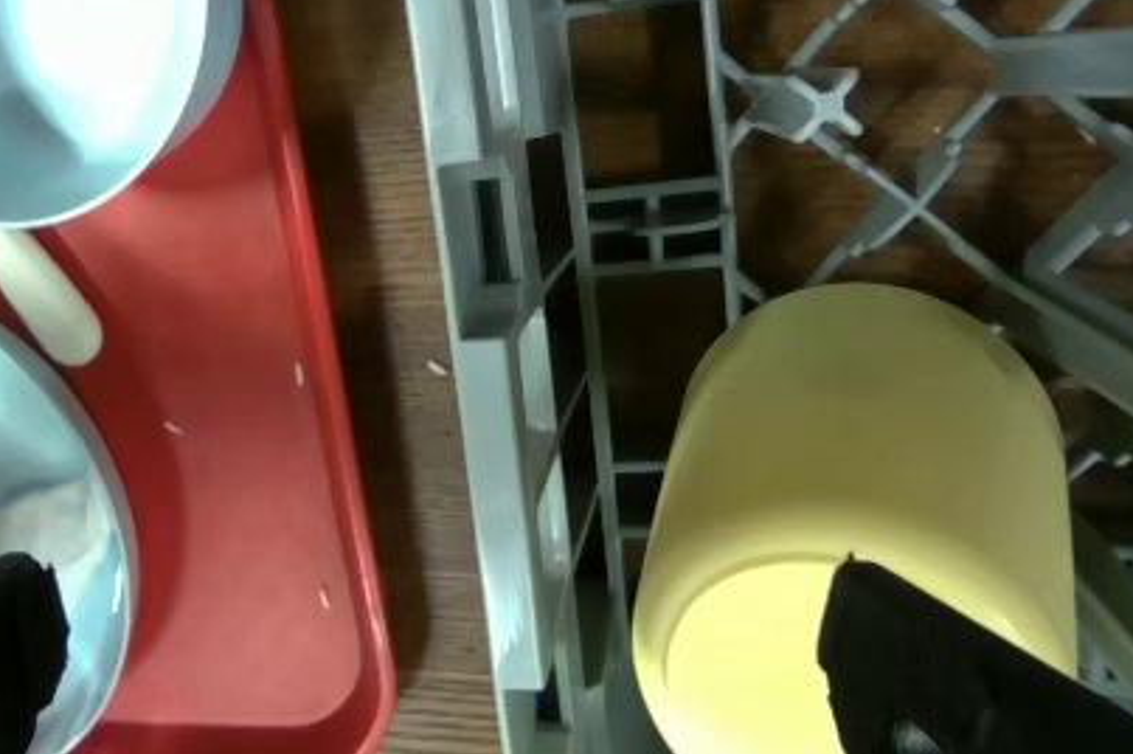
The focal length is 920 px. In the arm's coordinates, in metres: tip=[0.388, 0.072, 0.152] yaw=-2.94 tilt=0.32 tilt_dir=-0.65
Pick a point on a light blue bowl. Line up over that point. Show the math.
Light blue bowl: at (9, 85)
Spot straight below the gripper: (512, 411)
Error right in the picture ≈ -0.163 m
Error up in the picture ≈ 0.054 m
Picture right, in the arm's axes = (cos(yaw), sin(yaw)) = (cos(-2.94), sin(-2.94)) = (-0.980, -0.200)
Picture up, in the arm's axes = (-sin(yaw), cos(yaw)) = (0.200, -0.980)
Move = error right × picture right + error up × picture up = -0.163 × (-0.980, -0.200) + 0.054 × (0.200, -0.980) = (0.171, -0.020) m
Goal = tip + move = (0.388, 0.072) + (0.171, -0.020) = (0.559, 0.052) m
Length of the move = √(0.171² + (-0.020)²) = 0.172 m
Lined up before the move (within 0.02 m)? 0.172 ≥ 0.02, so no
